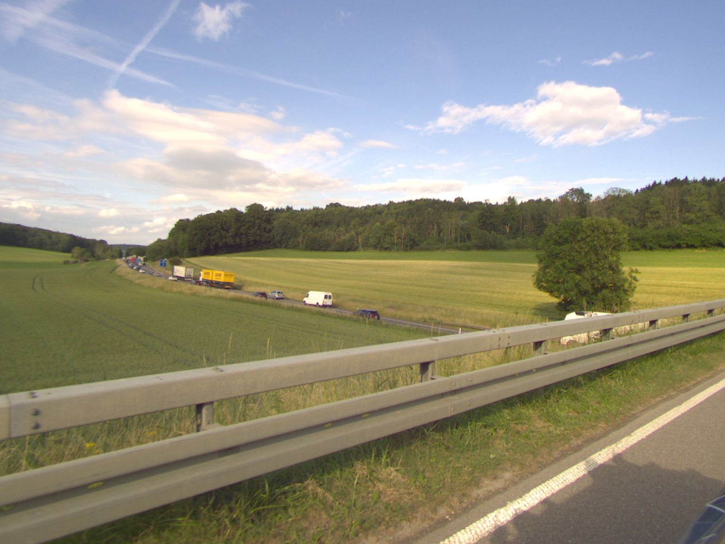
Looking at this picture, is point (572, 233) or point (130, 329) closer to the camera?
point (130, 329)

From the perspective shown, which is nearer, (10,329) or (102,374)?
(102,374)

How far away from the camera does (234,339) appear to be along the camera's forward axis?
40.8 meters

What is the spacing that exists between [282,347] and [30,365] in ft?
55.8

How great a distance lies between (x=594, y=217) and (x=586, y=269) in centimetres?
608

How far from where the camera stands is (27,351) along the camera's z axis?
32.6 m

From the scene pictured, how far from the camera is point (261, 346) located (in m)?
38.4

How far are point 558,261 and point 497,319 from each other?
10.1m

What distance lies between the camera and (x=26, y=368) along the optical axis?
27.8 metres

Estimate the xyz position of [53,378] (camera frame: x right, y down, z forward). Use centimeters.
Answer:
(-1751, 580, 2599)

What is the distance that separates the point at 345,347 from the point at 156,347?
14.9 metres

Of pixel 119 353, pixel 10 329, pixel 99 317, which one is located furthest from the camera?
pixel 99 317

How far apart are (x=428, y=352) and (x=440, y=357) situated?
10.8 feet

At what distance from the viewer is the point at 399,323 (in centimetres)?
6091

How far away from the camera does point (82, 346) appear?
116ft

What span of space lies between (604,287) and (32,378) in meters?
58.2

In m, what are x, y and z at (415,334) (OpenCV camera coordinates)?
(5.07, 5.82, 45.66)

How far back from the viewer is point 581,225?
5755 centimetres

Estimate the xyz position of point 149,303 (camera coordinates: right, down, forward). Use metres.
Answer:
(-31.38, 4.49, 68.15)

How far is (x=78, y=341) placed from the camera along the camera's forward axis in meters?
37.0

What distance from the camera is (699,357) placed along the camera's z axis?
332 inches

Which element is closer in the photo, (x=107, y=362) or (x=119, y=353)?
(x=107, y=362)

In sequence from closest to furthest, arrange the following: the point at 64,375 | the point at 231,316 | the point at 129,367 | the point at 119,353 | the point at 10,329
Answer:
the point at 64,375
the point at 129,367
the point at 119,353
the point at 10,329
the point at 231,316
